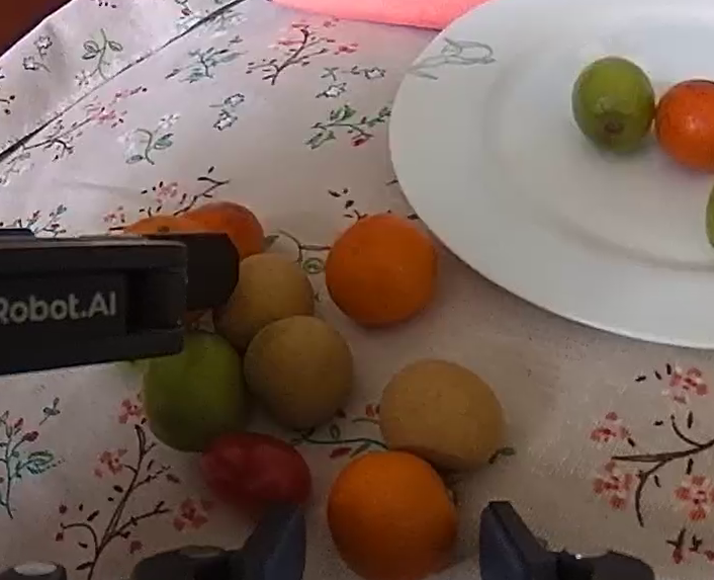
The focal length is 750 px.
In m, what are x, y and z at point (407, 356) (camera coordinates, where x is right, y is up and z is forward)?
(0.014, -0.018, 0.205)

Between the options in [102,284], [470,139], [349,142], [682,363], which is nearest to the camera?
[102,284]

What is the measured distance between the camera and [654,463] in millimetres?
165

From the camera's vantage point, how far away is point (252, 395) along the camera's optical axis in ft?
0.66

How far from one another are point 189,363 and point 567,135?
0.471 ft

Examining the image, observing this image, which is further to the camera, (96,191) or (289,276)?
(96,191)

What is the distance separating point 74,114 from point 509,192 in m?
0.25

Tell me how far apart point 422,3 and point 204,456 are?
0.735 feet

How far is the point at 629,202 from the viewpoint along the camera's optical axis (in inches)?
8.54

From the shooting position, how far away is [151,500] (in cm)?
19.8

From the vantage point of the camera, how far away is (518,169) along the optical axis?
9.32 inches

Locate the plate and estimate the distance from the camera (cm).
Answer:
[500,186], 22.8 cm

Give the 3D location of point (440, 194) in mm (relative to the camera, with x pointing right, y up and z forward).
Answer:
(25, 29, 225)

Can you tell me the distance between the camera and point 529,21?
285 millimetres

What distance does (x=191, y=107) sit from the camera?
1.076 feet

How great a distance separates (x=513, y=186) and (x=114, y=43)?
27.1cm

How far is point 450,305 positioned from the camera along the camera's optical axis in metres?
0.21

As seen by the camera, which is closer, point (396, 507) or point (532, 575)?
point (532, 575)
